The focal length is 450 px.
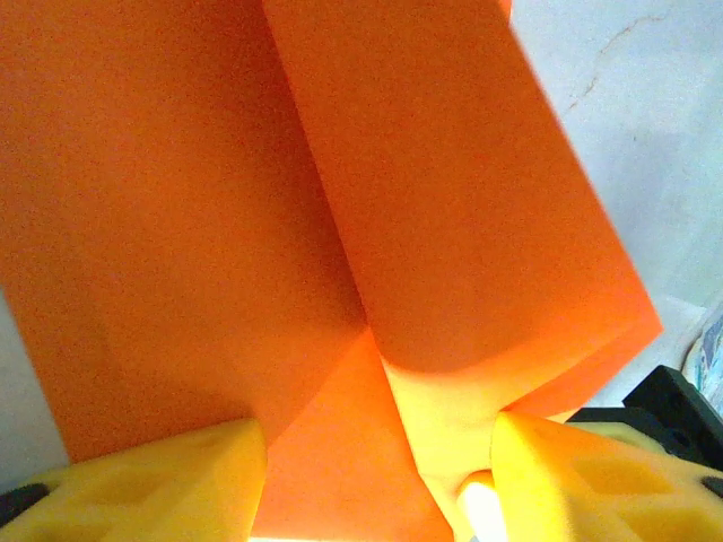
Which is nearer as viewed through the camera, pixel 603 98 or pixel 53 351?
pixel 53 351

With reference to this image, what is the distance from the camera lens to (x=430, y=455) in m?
0.121

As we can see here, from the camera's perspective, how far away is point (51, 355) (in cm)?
6.2

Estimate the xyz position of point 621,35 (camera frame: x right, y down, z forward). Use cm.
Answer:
(7.5, -6.8, 12.7)

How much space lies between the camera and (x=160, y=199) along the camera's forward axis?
2.55 inches

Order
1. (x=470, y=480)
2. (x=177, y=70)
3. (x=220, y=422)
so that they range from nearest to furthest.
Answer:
(x=177, y=70) → (x=220, y=422) → (x=470, y=480)

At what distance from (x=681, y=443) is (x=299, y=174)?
0.502ft

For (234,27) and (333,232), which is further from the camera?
(333,232)

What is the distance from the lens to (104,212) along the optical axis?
0.061 metres

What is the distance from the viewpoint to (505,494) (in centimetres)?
8.6

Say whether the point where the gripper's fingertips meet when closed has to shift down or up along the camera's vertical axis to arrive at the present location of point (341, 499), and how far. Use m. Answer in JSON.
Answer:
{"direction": "down", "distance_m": 0.025}

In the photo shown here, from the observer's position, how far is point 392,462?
12.5 centimetres

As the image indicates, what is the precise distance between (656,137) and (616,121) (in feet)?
0.129

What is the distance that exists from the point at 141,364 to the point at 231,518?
33 mm

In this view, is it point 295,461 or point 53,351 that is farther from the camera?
point 295,461

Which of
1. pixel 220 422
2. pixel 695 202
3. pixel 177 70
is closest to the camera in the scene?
pixel 177 70

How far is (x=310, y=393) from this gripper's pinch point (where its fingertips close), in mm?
15

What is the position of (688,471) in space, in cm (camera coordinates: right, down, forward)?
(4.8, 3.0, 6.5)

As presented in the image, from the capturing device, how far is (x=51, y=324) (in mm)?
61

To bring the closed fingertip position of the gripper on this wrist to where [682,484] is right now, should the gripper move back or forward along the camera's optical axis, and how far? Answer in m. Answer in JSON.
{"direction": "back", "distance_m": 0.032}

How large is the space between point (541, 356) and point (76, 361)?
0.084m

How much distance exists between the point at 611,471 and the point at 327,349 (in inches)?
2.19

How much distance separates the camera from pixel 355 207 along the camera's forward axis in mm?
86

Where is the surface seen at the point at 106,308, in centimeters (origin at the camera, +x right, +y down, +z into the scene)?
(-3.8, 0.6, 6.5)

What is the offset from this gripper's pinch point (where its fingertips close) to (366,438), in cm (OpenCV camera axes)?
(0.0, 0.8, 2.0)

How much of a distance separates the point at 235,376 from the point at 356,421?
38mm

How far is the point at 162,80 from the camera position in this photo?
0.198 ft
